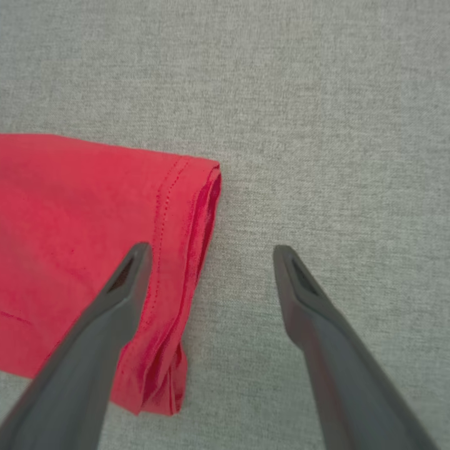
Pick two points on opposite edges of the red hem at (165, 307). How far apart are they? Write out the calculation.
Real size ≈ 11.5 cm
Endpoints: (145, 410), (194, 164)
Size in the image = √((194 − 145)² + (410 − 164)²) = 251 px
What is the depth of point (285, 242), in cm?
14.3
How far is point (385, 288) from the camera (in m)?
0.135
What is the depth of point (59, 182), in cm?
14.7
